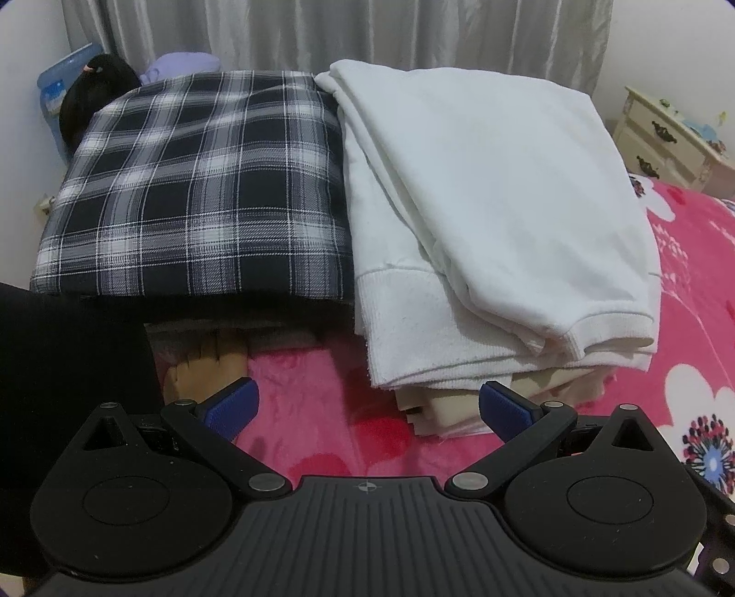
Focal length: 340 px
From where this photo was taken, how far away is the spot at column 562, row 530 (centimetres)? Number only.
4.3
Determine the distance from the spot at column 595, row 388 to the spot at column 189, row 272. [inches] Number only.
12.3
